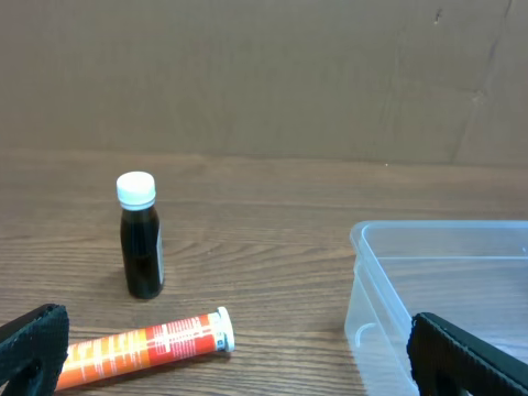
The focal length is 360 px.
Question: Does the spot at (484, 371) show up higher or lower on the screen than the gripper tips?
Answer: In the photo, the spot at (484, 371) appears lower than the gripper tips.

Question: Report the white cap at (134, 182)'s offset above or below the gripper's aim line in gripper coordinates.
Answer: It's 0.040 m down.

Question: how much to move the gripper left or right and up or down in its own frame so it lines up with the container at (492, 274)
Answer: The gripper should go 0.210 m to the right and 0.112 m down.

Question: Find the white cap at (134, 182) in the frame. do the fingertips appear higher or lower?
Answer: In the frame, the fingertips appear lower than the white cap at (134, 182).

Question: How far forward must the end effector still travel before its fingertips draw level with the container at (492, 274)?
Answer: Something like 0.165 m.

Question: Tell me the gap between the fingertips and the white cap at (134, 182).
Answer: 0.211 m, roughly.

